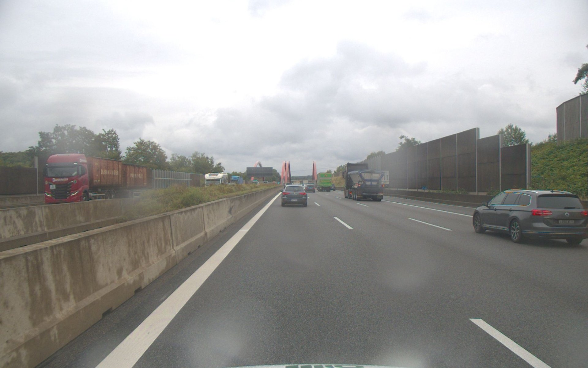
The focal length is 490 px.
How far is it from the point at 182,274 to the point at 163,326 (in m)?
2.95

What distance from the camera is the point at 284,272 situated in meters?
8.60

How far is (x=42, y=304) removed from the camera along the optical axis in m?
4.18

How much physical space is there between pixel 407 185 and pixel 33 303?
216 ft

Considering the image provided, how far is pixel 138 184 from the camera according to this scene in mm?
51155

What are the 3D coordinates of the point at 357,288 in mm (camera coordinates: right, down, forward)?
(887, 1546, 7454)

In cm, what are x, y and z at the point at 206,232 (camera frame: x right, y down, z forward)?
(-235, 125, 1256)

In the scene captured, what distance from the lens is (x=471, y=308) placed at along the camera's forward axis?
621 centimetres

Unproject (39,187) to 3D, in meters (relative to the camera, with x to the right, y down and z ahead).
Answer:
(-23.79, 0.56, 45.26)

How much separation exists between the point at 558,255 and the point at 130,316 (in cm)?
967

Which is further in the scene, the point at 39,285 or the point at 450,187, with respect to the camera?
the point at 450,187

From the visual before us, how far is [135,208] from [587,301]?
16.7 metres

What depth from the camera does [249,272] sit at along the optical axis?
8.53 metres

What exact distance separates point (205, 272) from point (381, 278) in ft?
9.79

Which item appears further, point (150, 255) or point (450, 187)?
point (450, 187)

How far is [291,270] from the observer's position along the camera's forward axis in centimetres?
878

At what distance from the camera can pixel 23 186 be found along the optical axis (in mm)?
42381

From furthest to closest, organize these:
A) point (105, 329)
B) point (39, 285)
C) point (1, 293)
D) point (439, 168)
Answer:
point (439, 168), point (105, 329), point (39, 285), point (1, 293)

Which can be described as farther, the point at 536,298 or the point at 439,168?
the point at 439,168

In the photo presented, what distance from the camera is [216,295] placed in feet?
22.1

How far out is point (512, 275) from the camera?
8550 mm

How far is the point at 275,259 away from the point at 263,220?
10603 millimetres

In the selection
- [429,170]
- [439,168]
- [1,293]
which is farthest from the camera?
[429,170]
